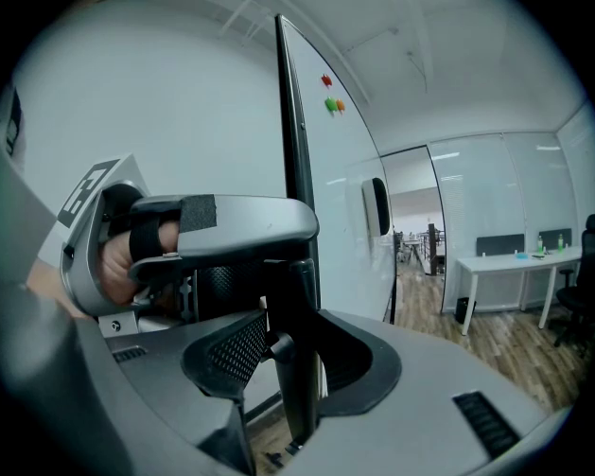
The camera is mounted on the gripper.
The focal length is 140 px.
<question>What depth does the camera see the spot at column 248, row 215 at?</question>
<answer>About 6.5 cm from the camera.</answer>
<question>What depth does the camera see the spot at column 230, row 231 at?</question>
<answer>About 6.0 cm from the camera.</answer>
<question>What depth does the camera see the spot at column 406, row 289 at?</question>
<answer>About 235.0 cm from the camera.</answer>
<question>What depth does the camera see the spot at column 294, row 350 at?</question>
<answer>About 8.7 cm from the camera.</answer>
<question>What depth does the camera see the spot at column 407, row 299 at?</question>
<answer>About 196.7 cm from the camera.</answer>
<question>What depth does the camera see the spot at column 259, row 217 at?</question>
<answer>About 6.8 cm from the camera.</answer>
